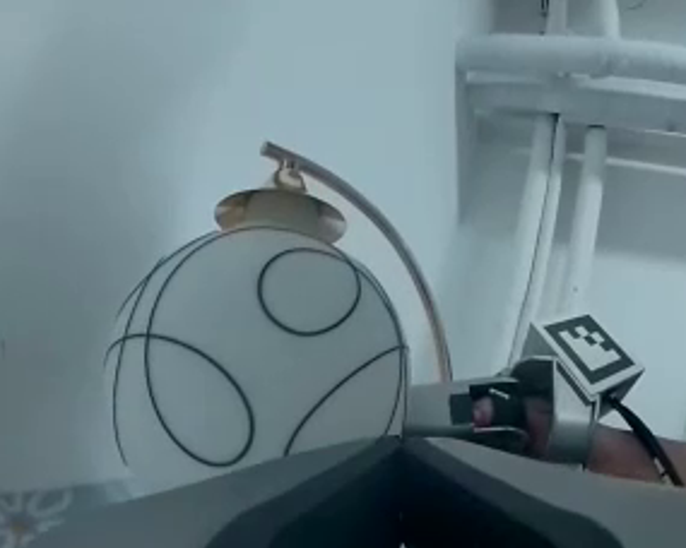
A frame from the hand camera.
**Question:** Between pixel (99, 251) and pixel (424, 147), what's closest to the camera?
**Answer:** pixel (99, 251)

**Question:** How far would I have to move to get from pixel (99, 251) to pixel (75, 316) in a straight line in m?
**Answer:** 0.072 m

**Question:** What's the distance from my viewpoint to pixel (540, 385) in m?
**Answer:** 0.209 m

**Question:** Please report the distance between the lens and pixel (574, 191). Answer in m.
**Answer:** 1.211 m

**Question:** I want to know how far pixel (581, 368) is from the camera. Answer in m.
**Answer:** 0.202 m

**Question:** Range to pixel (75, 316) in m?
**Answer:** 0.338 m

